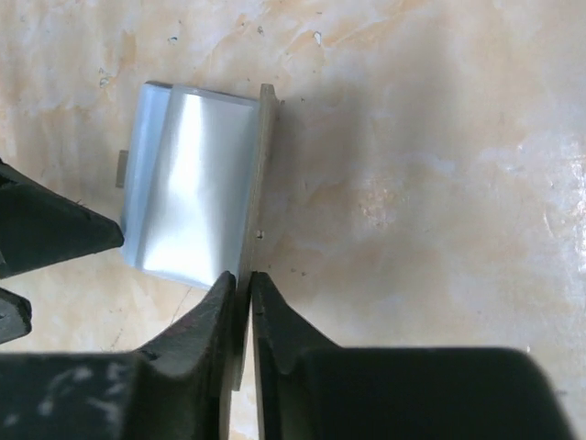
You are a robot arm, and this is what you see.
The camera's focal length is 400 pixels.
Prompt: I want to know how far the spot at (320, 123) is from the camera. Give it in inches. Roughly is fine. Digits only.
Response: 7

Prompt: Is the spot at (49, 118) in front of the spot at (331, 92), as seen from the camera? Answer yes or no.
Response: no

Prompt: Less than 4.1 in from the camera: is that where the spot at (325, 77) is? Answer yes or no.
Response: no

